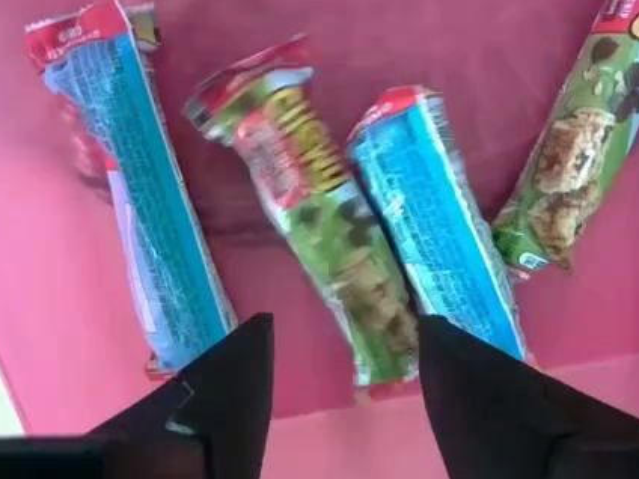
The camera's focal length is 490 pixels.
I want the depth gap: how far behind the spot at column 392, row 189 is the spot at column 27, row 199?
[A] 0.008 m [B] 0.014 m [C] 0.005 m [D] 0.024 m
[D]
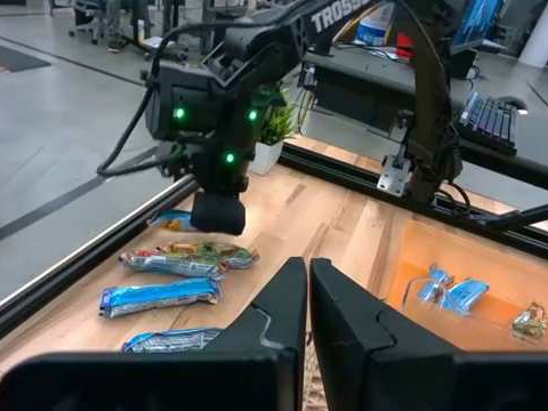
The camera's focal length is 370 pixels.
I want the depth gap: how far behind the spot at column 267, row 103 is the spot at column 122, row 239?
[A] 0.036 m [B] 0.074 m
[B]
